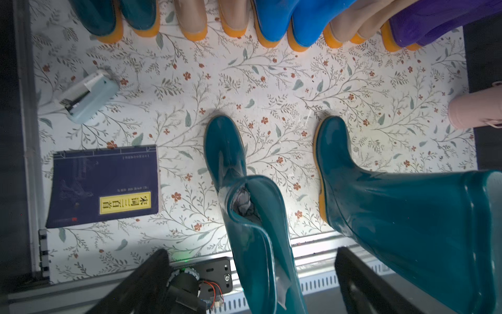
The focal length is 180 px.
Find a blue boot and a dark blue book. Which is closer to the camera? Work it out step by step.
Blue boot: at (424, 220), depth ≈ 21.9 cm
Dark blue book: at (105, 182), depth ≈ 34.2 cm
Compare the depths: 21.9 < 34.2
Closer to the camera: blue boot
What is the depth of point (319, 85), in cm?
44.5
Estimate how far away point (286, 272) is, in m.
0.159
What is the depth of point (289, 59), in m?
0.432
